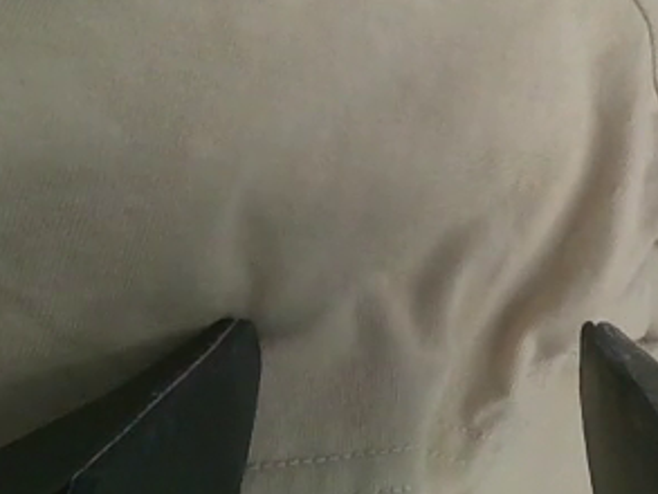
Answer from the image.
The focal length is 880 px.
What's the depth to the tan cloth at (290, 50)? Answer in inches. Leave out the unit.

5.6

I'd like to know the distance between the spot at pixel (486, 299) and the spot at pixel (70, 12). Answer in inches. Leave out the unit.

4.2

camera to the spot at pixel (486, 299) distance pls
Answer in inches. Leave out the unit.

7.5

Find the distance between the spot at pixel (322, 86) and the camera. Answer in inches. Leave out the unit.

5.8

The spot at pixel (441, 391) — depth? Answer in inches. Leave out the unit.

7.3

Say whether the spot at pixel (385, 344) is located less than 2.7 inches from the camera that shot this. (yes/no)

no

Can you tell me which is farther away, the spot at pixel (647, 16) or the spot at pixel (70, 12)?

spot at pixel (647, 16)

